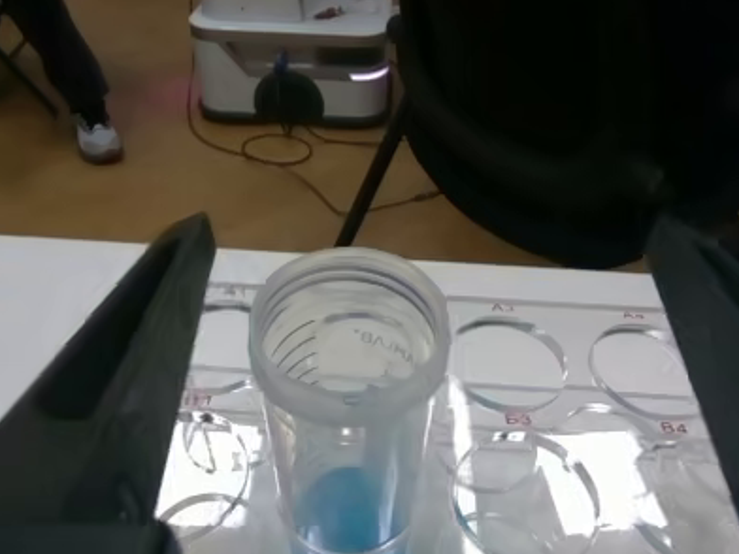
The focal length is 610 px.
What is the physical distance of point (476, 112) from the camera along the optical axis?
786 millimetres

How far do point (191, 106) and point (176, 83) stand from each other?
0.583 feet

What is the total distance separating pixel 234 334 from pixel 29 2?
1601 mm

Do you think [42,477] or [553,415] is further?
[553,415]

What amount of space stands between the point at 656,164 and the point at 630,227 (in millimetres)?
90

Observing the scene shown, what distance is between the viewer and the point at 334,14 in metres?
1.737

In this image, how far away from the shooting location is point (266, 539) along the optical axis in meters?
0.178

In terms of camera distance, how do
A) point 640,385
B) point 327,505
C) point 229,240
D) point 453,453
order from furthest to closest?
point 229,240
point 640,385
point 453,453
point 327,505

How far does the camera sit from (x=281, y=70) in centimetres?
168.7

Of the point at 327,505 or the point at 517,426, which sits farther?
the point at 517,426

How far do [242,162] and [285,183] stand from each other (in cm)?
15.9

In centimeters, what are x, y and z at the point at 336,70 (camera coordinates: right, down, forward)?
(-9.2, -58.6, 171.0)

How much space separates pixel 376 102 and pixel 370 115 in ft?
0.144

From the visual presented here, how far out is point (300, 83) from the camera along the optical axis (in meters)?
1.720

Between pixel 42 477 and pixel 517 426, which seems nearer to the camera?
pixel 42 477

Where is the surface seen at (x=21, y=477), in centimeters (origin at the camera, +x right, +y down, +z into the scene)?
(-4.4, 2.6, 7.8)

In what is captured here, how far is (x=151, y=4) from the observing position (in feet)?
8.454

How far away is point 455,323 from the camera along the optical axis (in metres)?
0.249

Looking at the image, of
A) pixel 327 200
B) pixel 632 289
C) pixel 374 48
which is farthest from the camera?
pixel 374 48

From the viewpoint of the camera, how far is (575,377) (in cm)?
22.6

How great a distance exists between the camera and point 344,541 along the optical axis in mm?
114

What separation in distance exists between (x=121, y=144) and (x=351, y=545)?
1729 mm

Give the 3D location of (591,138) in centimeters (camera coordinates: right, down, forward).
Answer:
(23.9, -14.9, 64.7)
